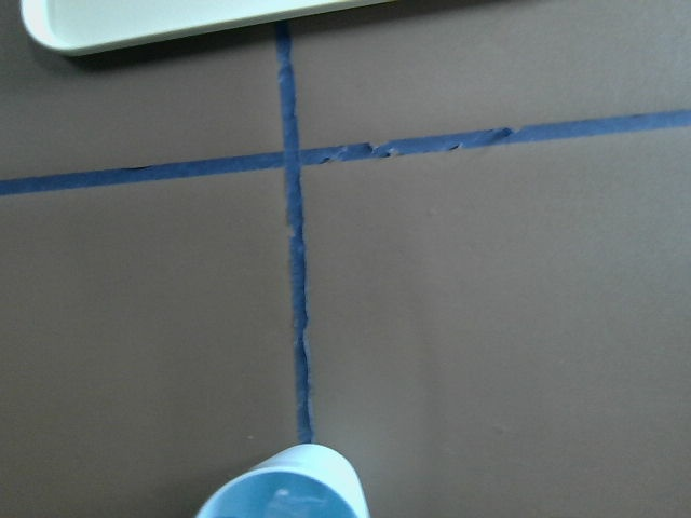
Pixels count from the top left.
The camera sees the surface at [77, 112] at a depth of 31 centimeters.
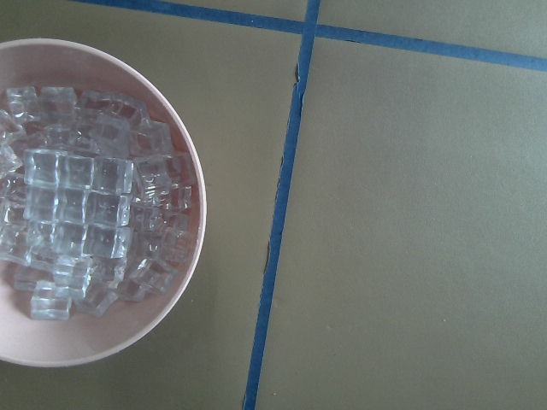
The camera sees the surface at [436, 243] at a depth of 33 centimeters.
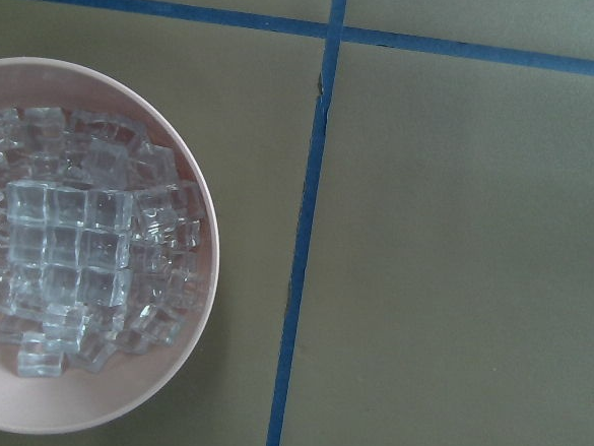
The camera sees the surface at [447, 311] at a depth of 34 centimeters.
